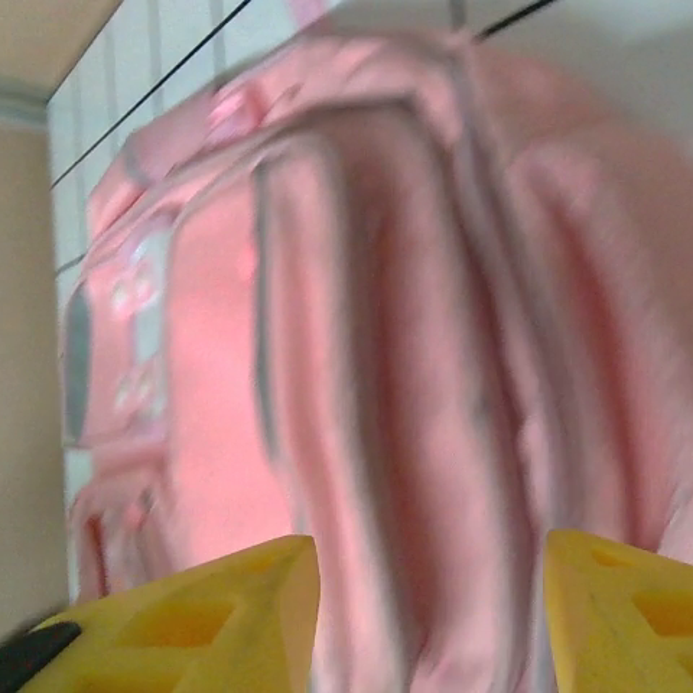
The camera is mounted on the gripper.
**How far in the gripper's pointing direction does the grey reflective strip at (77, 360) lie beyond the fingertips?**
11.0 in

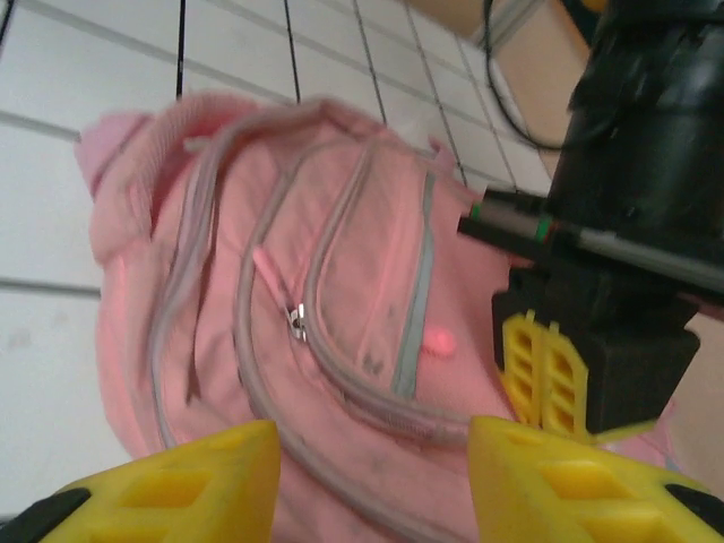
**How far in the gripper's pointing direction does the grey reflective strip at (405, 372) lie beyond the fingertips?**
3.9 in

